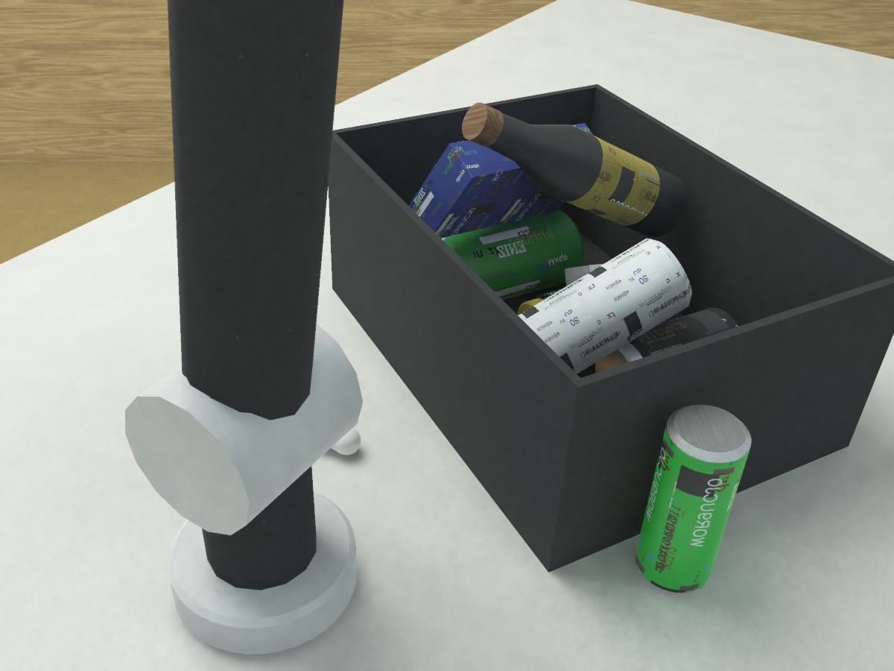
(1) From the camera's viewpoint, is the bottle located at (583, 170) closer in than the can located at (691, 496)?
Solution: nope
(2) please estimate depth for the jar located at (612, 304)
Answer in meters.
Solution: 0.723 meters
(3) Work out how far pixel (96, 628) is from the camera's viewpoint. Answer in meters.
Solution: 0.607 meters
(4) Let me know the depth of pixel (247, 511). Answer in meters.
Solution: 0.505 meters
